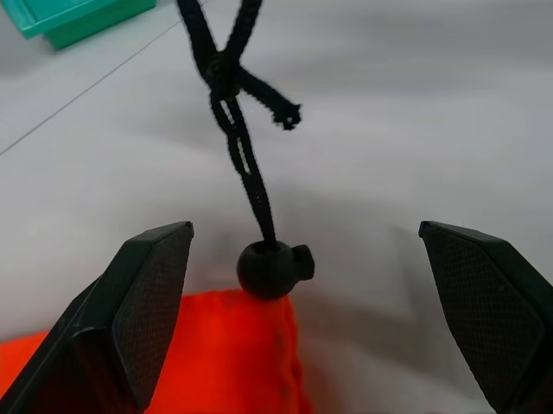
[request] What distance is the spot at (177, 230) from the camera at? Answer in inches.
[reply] About 3.6 inches
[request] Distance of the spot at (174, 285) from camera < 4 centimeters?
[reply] No
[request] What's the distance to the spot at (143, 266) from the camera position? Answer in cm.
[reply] About 6.8 centimeters
